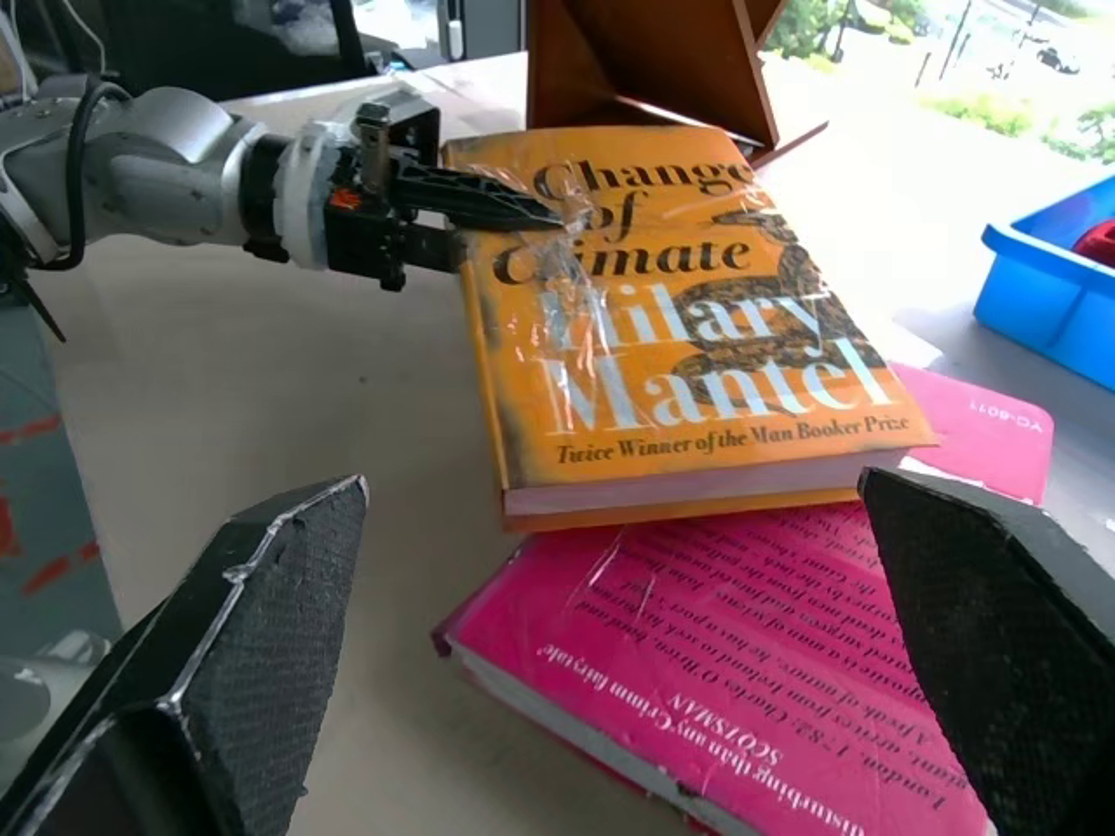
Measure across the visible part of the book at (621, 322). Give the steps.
Physical size ≈ 14.4 cm
Edge pixels: (474, 343), (834, 294)
Apparent size = √((834 - 474)² + (343 - 294)²) = 363 px
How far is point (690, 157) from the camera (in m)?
0.343
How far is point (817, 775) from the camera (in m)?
0.172
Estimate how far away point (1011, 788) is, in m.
0.068
